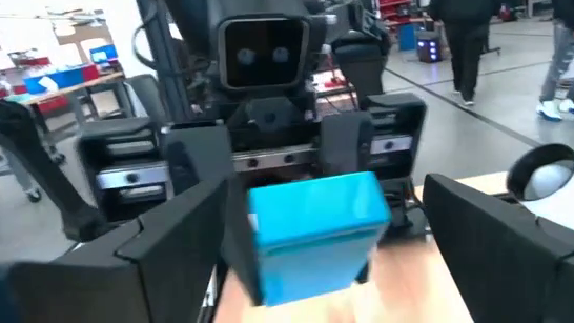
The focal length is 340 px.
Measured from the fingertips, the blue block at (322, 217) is 0.020 meters away.
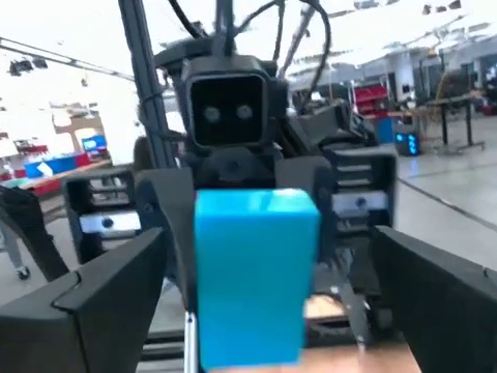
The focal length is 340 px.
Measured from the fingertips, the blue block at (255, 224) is 0.018 meters away.
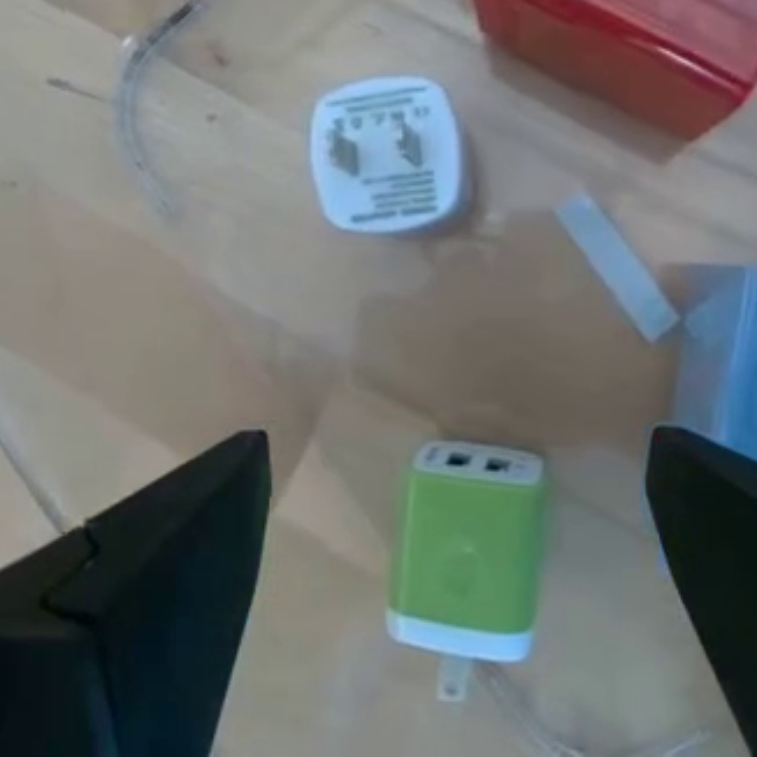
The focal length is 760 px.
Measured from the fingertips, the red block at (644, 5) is 0.083 meters away.
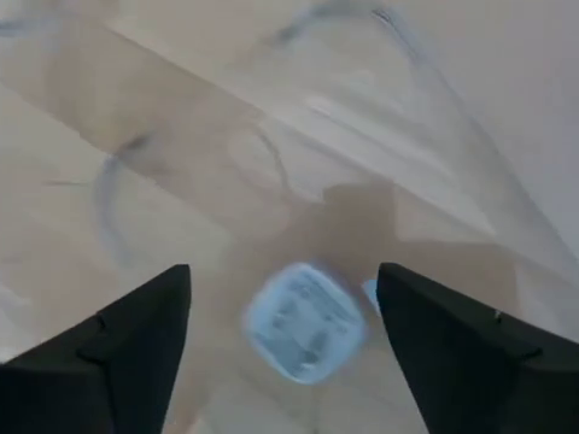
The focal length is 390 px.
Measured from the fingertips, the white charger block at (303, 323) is 0.013 meters away.
